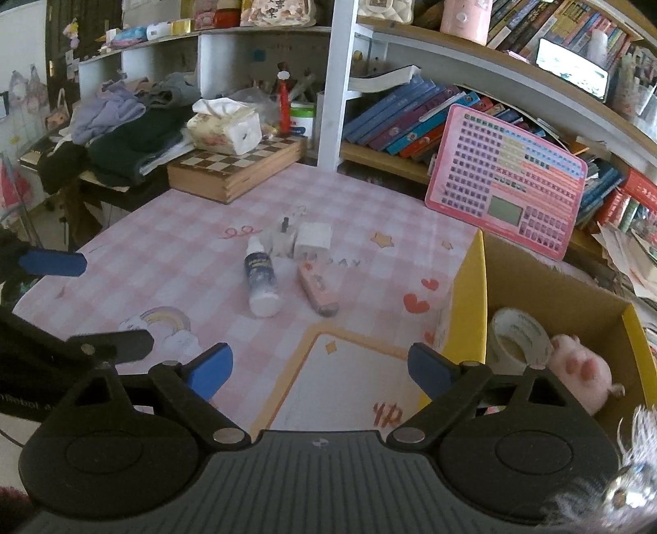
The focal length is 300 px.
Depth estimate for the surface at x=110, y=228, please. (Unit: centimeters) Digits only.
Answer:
40.8
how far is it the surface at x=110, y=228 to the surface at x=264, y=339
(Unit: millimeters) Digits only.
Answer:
332
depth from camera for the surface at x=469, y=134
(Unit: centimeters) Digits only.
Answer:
48.6
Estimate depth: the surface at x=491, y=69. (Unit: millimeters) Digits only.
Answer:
460
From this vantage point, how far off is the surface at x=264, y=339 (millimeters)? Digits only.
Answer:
296
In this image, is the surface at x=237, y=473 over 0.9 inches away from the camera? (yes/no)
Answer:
yes
